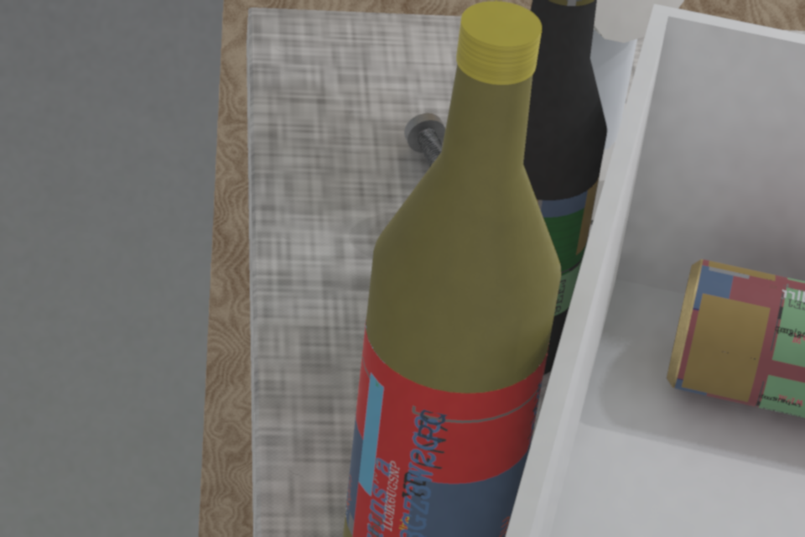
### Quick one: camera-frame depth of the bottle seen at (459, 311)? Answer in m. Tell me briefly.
Estimated at 0.860m.

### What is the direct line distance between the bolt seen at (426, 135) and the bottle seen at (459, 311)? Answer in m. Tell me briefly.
About 0.393m.

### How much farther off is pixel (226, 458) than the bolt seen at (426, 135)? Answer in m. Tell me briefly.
Pixel (226, 458) is farther by 0.637m.

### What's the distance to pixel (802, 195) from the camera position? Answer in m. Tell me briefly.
It's 1.120m away.

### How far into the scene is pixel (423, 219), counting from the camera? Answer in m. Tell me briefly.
About 0.859m.

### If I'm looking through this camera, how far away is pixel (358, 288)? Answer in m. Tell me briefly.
About 1.160m.

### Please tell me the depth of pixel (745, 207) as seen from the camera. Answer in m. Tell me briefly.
Maybe 1.133m.

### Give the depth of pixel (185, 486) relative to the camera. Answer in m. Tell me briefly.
Roughly 2.090m.

